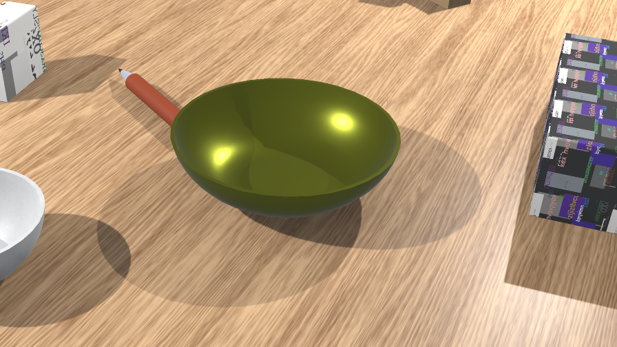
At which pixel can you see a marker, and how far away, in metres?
(150, 96), 0.742 metres

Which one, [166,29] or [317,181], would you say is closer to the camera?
[317,181]

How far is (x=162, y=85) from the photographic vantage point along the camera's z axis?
0.792m

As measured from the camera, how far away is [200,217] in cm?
61.9

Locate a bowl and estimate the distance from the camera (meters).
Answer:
(285,145), 0.700 meters

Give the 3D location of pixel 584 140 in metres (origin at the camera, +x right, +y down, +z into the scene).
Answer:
(0.201, -0.024, 0.600)

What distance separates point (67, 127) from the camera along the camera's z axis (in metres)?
0.719

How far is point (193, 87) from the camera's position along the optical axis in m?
0.792

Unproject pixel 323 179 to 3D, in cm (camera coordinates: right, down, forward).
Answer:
(1.2, 0.5, 66.3)

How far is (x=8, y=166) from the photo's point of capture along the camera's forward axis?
2.182ft

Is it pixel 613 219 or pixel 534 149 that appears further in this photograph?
pixel 534 149

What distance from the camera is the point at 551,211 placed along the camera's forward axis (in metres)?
0.633

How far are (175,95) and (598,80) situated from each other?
37.8cm

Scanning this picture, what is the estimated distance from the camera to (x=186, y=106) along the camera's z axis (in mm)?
660

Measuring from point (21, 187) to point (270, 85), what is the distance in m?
0.230

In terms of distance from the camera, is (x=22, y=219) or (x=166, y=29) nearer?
(x=22, y=219)

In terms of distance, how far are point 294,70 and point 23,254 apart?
38.2cm

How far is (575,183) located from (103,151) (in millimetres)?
379

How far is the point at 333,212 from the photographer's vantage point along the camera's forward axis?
24.91 inches
